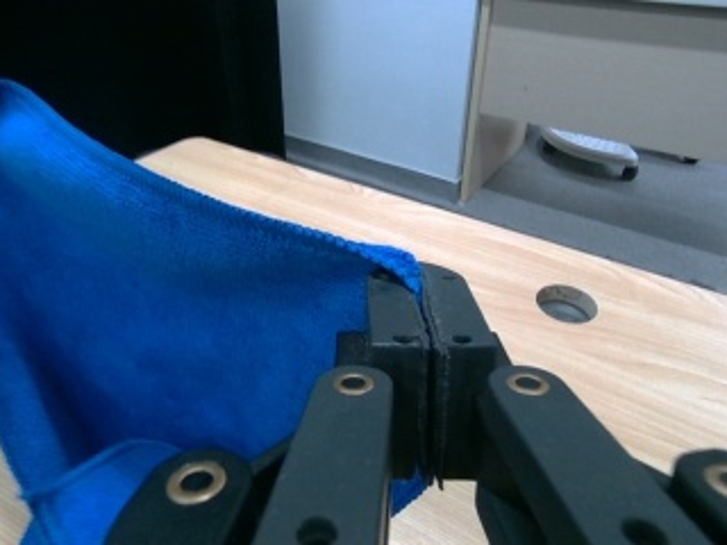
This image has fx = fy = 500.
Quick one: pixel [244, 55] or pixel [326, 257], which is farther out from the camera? pixel [244, 55]
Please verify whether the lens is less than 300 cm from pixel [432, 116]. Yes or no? yes
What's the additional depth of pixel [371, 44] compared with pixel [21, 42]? about 39 cm
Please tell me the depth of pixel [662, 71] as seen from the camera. about 121 cm
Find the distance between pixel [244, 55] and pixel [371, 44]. about 47 cm
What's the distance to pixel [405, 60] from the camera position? about 155 cm
